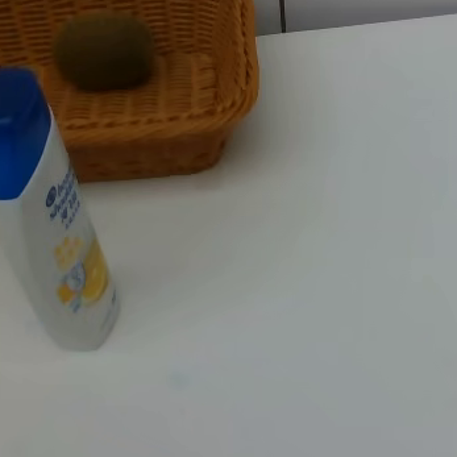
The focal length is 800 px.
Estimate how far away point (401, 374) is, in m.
0.45
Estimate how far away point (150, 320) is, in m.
0.49
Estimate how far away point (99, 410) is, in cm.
44.8
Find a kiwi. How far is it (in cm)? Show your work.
Position in the image: (103, 46)
Opposite edges: (54, 55), (154, 45)
Size in pixels = sqrt((154 - 54)^2 + (55 - 45)^2) = 100 px
True size ≈ 7.9 cm
Distance from the camera = focal length * true size / size in pixels = 800 * 7.9 / 100 = 63.2 cm
